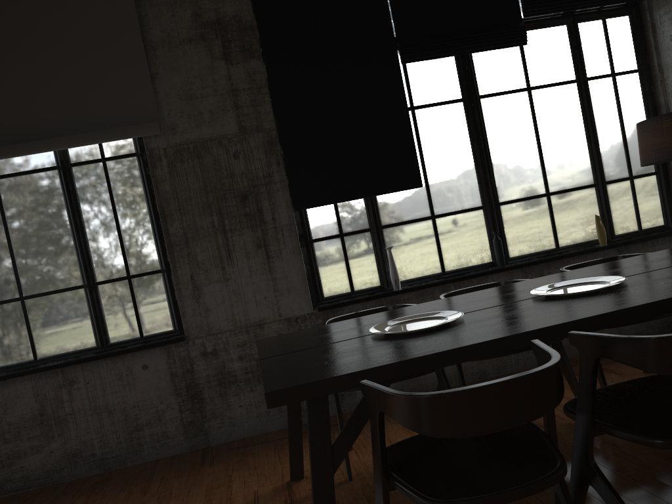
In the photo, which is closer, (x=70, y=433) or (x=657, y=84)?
(x=70, y=433)

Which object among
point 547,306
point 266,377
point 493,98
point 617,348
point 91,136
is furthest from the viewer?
point 493,98

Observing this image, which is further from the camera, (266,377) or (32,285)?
(32,285)

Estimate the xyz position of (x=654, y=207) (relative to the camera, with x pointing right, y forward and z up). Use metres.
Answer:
(3.21, 5.86, 0.64)

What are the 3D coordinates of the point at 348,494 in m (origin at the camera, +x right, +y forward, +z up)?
(0.08, 3.60, -1.38)

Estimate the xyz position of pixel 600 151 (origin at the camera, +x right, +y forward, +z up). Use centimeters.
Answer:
(261, 575, 117)

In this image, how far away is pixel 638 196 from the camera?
583 cm

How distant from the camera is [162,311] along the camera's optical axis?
512 centimetres

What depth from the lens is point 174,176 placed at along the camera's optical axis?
5.02 meters

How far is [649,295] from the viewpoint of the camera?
278cm

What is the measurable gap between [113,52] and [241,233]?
1.85m

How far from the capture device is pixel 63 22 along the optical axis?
15.8 ft

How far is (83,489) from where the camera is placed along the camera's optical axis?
15.3ft

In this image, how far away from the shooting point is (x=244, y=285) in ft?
16.8

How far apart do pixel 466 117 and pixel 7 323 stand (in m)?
4.49

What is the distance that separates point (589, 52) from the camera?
5.72m

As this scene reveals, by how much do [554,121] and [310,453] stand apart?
4.50m

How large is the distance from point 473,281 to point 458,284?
0.15 m

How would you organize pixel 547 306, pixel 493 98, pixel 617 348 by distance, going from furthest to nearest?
pixel 493 98
pixel 547 306
pixel 617 348

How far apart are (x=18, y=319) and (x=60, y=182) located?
3.98ft

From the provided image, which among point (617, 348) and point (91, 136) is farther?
point (91, 136)

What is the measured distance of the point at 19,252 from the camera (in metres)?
4.93

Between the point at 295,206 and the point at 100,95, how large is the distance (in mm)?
1873
